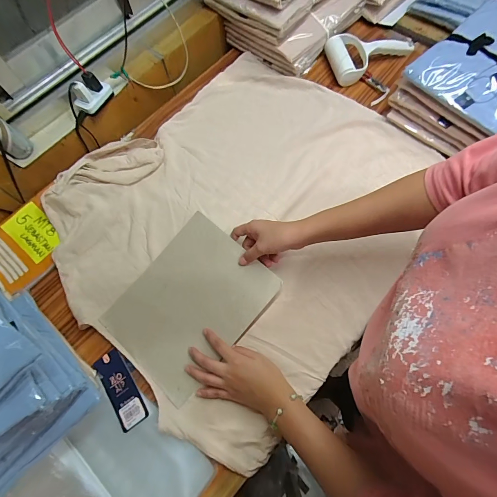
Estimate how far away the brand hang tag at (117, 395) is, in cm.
47.2
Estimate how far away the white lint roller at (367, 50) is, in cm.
67.1
